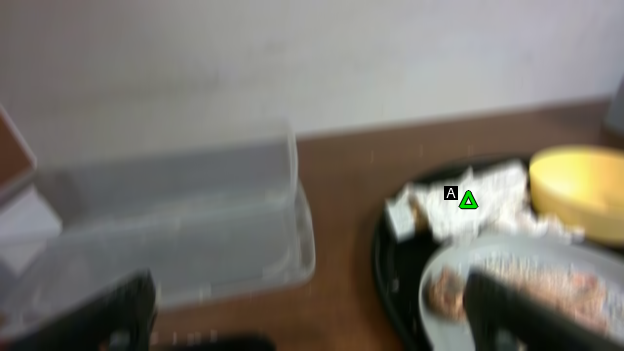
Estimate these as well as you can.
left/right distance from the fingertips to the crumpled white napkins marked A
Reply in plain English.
Roughly 0.161 m to the right for the crumpled white napkins marked A.

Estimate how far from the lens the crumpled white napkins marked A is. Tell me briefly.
Depth: 0.325 m.

